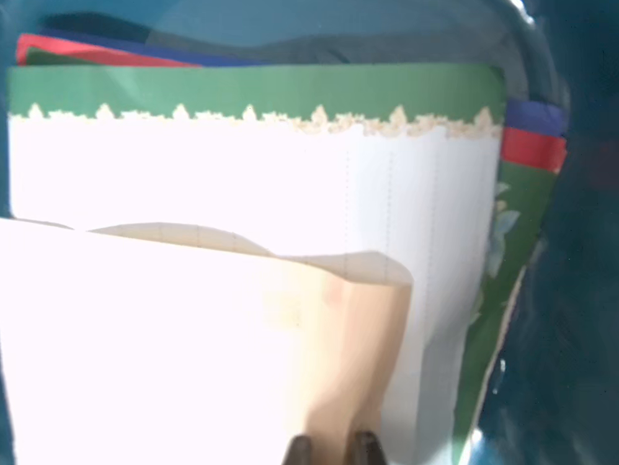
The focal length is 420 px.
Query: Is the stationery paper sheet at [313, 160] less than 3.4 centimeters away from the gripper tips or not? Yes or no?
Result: No.
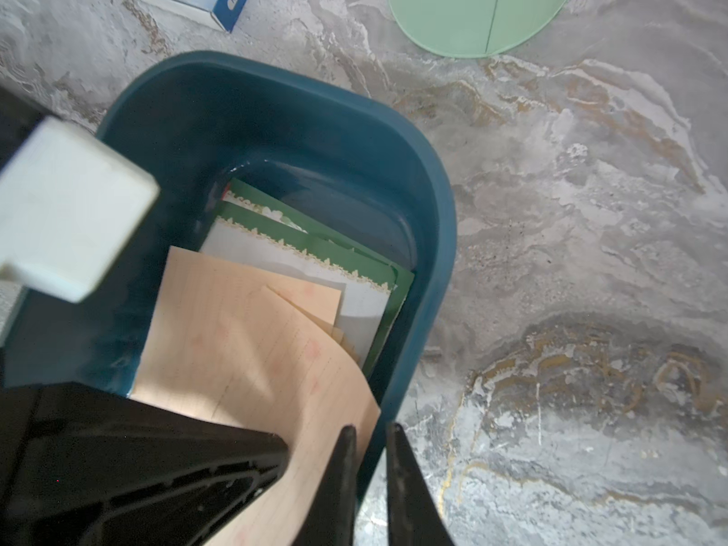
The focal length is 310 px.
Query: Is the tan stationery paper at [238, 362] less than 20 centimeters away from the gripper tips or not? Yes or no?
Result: Yes.
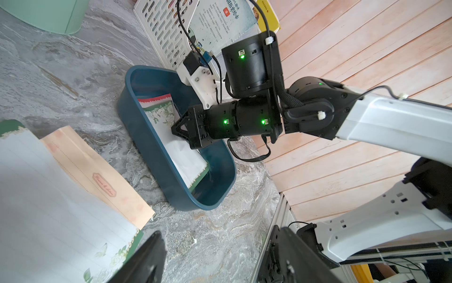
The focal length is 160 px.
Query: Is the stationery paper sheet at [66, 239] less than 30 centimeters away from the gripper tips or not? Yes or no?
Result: Yes.
